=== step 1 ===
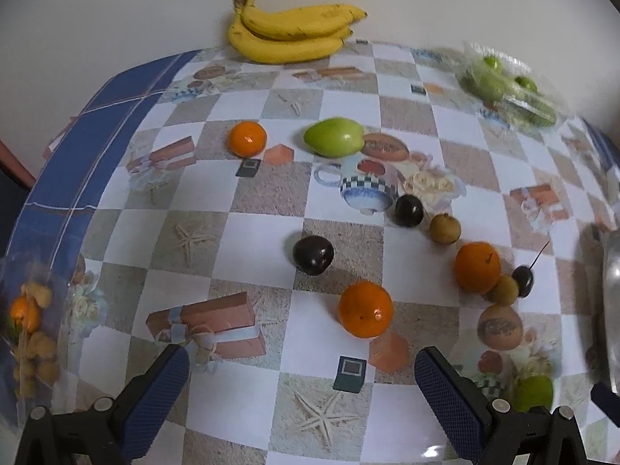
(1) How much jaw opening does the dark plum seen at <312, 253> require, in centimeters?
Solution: roughly 3.0 centimeters
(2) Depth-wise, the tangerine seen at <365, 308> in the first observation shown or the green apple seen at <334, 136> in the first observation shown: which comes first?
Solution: Should be the tangerine.
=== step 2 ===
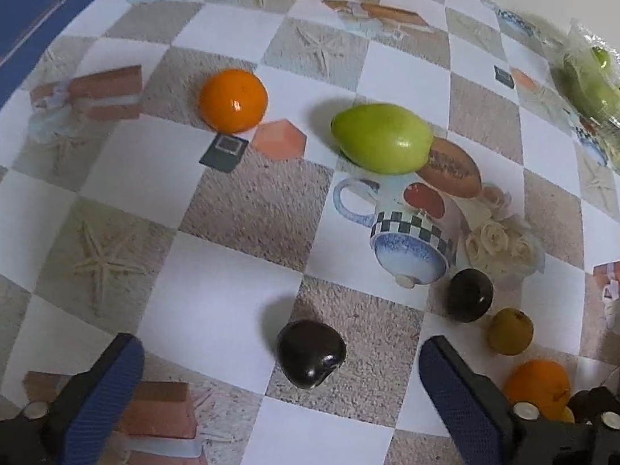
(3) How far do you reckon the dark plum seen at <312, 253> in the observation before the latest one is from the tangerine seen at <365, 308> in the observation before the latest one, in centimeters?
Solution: That's roughly 5.3 centimeters.
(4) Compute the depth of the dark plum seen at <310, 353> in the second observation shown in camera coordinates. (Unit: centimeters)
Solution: About 13.7 centimeters from the camera.
